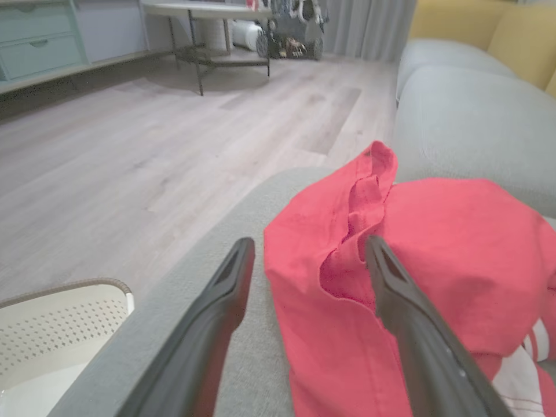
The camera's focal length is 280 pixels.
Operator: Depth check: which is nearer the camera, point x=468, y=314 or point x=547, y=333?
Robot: Pretty sure it's point x=468, y=314.
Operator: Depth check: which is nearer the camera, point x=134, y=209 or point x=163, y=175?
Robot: Pretty sure it's point x=134, y=209.
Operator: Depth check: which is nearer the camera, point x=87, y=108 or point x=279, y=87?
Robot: Pretty sure it's point x=87, y=108.
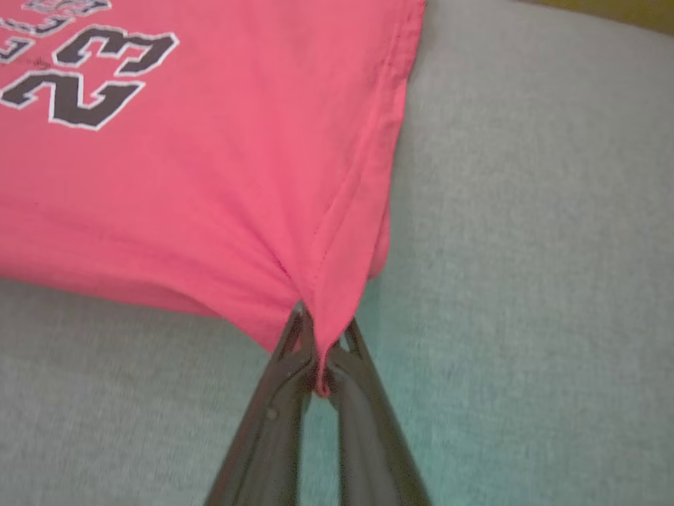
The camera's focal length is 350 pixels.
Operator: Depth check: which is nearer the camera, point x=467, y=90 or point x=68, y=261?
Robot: Pretty sure it's point x=68, y=261.
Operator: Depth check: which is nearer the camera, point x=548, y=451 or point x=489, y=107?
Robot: Pretty sure it's point x=548, y=451.
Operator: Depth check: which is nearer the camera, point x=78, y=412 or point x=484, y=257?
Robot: Pretty sure it's point x=78, y=412.
